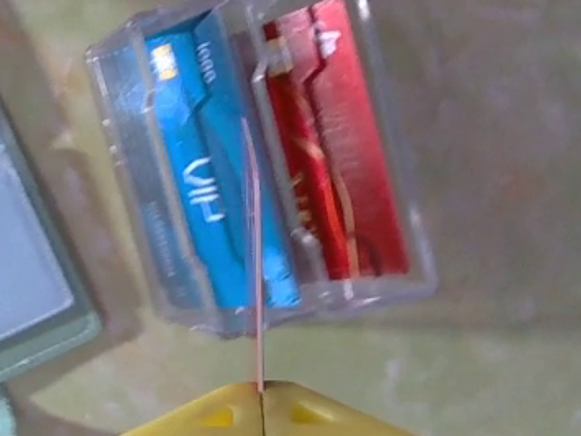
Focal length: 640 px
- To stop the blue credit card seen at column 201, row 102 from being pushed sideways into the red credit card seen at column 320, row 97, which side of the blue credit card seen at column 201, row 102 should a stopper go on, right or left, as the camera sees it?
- right
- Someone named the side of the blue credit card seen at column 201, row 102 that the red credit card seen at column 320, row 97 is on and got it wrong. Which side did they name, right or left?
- left
